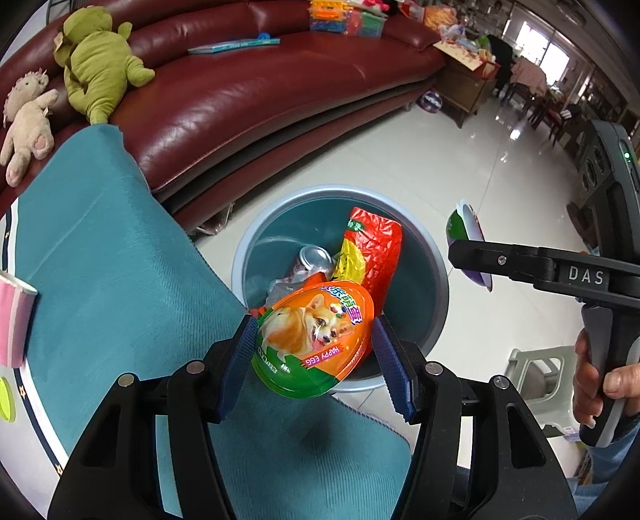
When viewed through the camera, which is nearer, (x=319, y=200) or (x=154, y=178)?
(x=319, y=200)

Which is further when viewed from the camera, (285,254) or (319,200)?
(285,254)

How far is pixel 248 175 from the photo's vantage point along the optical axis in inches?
23.89

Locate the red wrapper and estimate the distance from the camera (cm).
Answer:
(372, 248), 27.4 cm

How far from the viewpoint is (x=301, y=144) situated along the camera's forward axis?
68.5 centimetres

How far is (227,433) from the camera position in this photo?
0.12 meters

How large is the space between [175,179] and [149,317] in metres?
0.36

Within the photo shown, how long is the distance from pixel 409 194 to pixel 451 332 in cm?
55.4

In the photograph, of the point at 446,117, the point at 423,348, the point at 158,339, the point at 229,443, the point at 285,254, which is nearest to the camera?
the point at 229,443

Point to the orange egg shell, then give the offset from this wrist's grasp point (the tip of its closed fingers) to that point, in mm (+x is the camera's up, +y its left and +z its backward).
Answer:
(312, 340), offset (2, 0, 32)

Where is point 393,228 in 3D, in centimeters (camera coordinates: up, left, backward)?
(3.9, -9.6, -28.2)

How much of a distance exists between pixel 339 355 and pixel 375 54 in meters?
1.09

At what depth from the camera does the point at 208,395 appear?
6.2cm

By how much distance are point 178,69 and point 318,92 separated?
1.397ft

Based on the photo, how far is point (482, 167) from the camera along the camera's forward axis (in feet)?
3.73

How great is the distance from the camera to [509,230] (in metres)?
0.94

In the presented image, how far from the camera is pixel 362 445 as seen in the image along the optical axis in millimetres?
134

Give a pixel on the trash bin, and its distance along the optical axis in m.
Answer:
(424, 240), 0.270 m

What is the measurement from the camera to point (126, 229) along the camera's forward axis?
161 mm

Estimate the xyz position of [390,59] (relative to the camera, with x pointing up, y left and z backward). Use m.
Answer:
(0.836, -0.325, -0.730)

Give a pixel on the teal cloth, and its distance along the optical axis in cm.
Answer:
(120, 260), 15.1 cm
